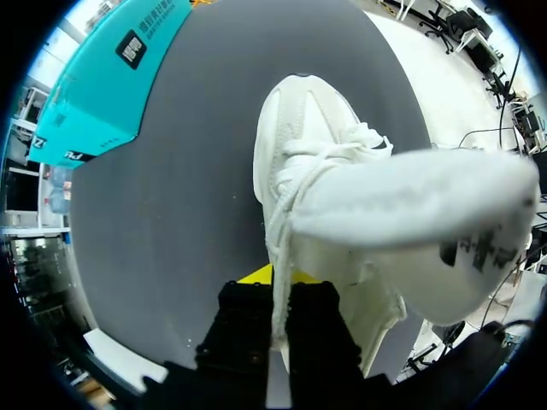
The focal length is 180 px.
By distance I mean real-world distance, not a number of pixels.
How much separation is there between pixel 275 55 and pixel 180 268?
0.970 ft

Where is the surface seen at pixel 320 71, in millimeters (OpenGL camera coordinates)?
(55, 165, -181)

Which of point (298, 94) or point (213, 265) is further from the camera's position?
point (213, 265)

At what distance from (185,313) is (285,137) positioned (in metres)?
0.233

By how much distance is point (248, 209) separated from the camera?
177mm

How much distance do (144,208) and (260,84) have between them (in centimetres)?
21.2

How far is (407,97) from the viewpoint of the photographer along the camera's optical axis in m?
0.175

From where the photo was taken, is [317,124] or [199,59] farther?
[199,59]

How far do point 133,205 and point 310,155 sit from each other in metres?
0.228

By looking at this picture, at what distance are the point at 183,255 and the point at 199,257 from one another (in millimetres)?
22

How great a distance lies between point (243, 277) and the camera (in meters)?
0.174

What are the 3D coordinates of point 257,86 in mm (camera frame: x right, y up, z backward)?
(-24, 136, -183)

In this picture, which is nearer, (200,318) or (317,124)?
(317,124)

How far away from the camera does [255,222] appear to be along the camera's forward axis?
0.575ft

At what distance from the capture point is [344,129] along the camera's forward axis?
0.387ft

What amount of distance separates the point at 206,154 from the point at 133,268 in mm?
194

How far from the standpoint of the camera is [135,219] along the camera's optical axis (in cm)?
18.3

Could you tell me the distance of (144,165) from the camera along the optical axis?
7.31 inches

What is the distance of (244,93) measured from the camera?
0.183 metres

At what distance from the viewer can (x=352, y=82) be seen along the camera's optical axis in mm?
178

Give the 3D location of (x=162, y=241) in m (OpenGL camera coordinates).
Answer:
(-0.137, -0.048, -0.180)
